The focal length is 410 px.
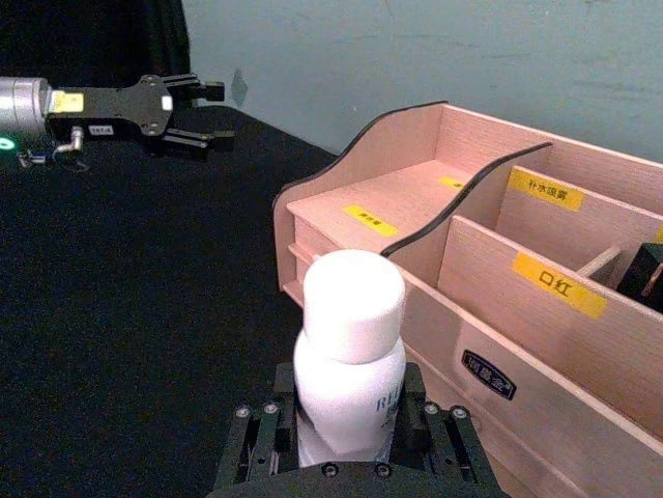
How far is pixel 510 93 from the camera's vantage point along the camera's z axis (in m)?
0.400

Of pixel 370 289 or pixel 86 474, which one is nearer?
pixel 370 289

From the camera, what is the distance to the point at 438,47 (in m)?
0.442

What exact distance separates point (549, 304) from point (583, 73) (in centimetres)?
23.8

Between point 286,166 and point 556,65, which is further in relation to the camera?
point 286,166

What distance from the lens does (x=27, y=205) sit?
481 mm

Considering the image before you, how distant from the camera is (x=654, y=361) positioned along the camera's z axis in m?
0.190

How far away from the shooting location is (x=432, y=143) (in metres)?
0.389

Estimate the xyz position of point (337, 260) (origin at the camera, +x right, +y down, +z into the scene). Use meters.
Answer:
(0.003, 0.004, 0.134)

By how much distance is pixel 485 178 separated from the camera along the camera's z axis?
267 millimetres

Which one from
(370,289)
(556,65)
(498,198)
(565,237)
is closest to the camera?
(370,289)

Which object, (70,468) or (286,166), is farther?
(286,166)

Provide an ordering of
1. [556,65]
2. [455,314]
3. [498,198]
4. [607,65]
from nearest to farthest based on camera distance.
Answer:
[455,314]
[498,198]
[607,65]
[556,65]

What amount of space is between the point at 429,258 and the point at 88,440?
0.237m

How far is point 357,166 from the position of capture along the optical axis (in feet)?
1.127

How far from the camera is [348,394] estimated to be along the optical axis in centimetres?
13.1

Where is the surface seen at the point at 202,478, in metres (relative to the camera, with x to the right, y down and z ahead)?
(-0.070, 0.127, 0.223)

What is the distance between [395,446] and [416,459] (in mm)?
14

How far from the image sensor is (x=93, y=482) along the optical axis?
0.220 metres

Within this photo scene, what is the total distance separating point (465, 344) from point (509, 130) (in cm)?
20.3

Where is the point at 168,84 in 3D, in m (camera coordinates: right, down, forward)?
(-0.153, -0.156, 0.385)

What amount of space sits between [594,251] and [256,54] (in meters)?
0.650

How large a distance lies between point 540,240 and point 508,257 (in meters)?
0.062
